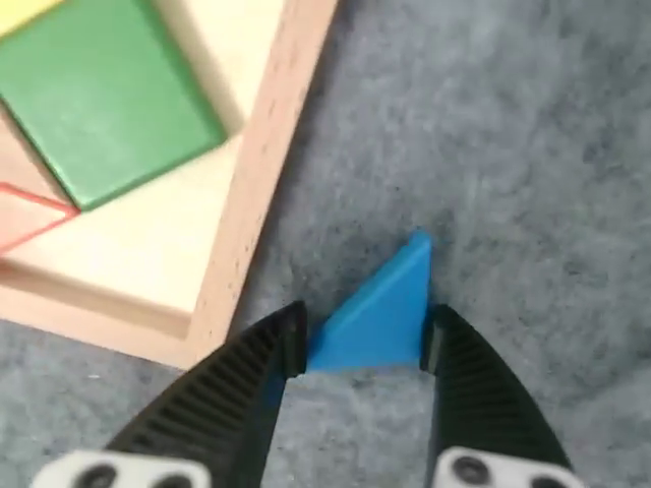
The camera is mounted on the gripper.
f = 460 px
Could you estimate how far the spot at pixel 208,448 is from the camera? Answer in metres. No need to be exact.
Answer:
0.08
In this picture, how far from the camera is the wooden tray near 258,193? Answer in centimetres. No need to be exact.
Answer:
10
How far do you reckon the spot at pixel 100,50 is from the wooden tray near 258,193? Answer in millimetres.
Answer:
41
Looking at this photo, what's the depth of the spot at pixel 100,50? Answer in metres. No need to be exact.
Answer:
0.09
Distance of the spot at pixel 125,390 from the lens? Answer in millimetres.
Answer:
128
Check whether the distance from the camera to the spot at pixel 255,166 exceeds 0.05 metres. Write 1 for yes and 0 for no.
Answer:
1
